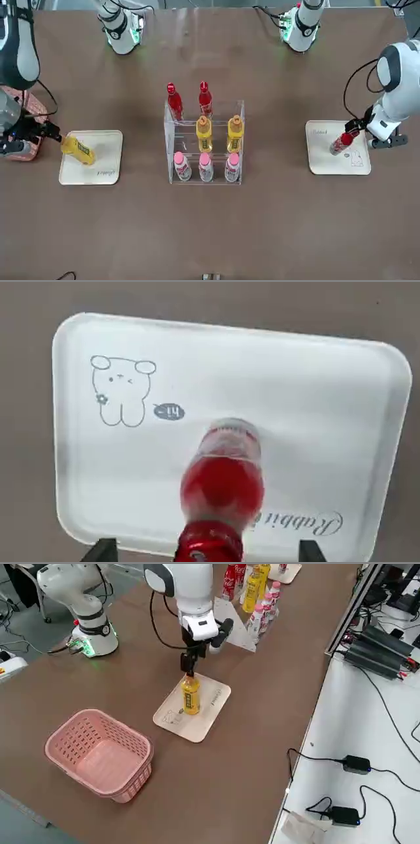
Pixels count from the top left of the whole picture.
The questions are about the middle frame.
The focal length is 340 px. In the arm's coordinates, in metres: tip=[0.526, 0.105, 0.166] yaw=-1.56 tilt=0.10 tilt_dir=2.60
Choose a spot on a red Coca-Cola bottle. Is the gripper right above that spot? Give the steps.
Red Coca-Cola bottle: pixel (213, 502)
Where the gripper would land: (209, 547)
Gap right in the image ≈ 0.000 m
Gap up in the image ≈ 0.015 m
Image right, in the arm's axes = (cos(yaw), sin(yaw)) = (cos(-1.56), sin(-1.56)) = (0.011, -1.000)
Image up, in the arm's axes = (-sin(yaw), cos(yaw)) = (1.000, 0.011)
Move = gap right · image right + gap up · image up = 0.000 · (0.011, -1.000) + 0.015 · (1.000, 0.011) = (0.015, 0.000) m
New position = tip + move = (0.526, 0.105) + (0.015, 0.000) = (0.541, 0.105) m
Length of the move = √(0.015² + 0.000²) = 0.015 m
Lined up (within 0.02 m)? 0.015 < 0.02, so yes
